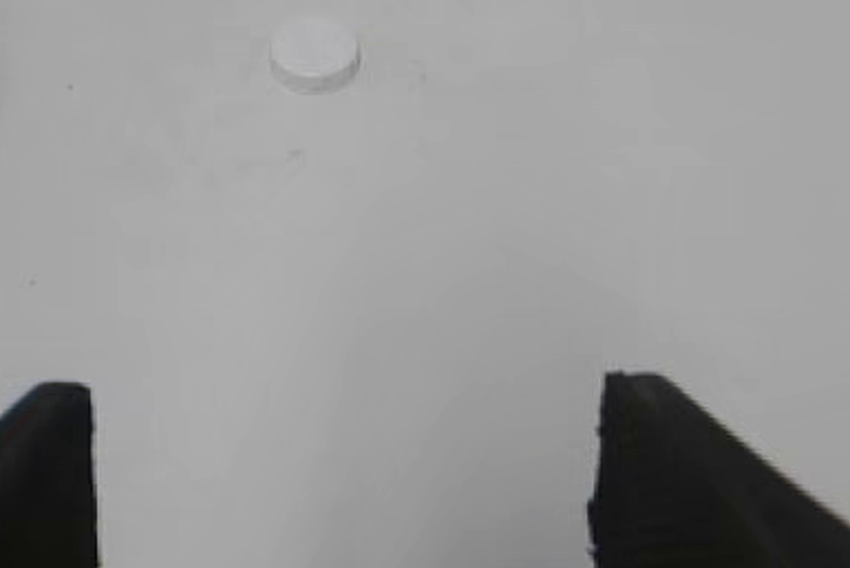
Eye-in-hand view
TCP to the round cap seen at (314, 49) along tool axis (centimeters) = 38.3
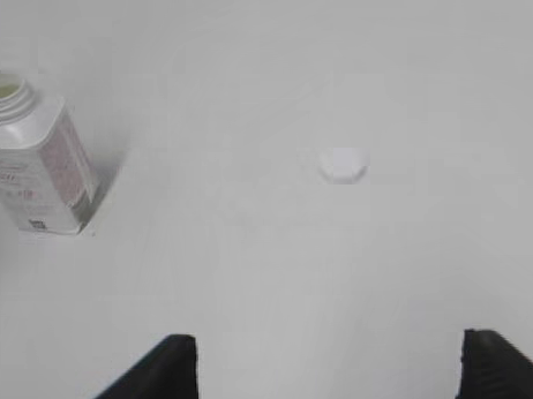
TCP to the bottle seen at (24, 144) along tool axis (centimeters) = 28.3
